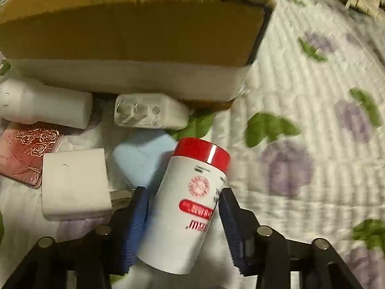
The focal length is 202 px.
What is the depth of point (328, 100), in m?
0.156
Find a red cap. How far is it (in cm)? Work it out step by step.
Position in the image: (202, 151)
Edges: (177, 143), (229, 161)
Size in the image = sqrt((229 - 177)^2 + (161 - 143)^2) = 55 px
True size: about 3.2 cm
Depth = focal length * true size / size in the image = 202 * 3.2 / 55 = 11.8 cm
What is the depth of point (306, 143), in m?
0.139
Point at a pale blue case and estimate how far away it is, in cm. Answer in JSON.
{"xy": [140, 163], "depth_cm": 14.0}
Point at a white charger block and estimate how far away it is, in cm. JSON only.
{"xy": [74, 182], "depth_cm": 12.3}
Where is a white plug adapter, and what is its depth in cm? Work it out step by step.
Position in the image: (150, 112)
Edges: (151, 128), (152, 92)
Size in the image = sqrt((152 - 151)^2 + (128 - 92)^2) = 36 px
True size: about 2.4 cm
Depth = focal length * true size / size in the image = 202 * 2.4 / 36 = 13.5 cm
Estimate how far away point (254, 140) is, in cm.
15.0
